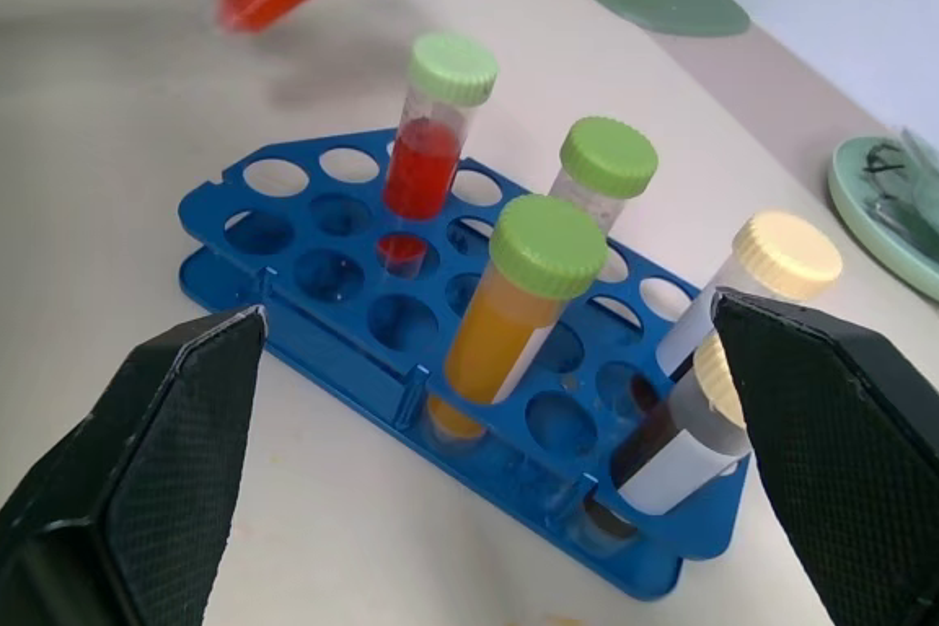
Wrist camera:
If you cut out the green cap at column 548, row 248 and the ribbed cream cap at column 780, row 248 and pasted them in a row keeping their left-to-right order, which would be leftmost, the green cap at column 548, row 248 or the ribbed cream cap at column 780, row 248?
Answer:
the green cap
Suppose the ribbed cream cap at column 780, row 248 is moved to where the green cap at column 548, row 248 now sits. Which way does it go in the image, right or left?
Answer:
left
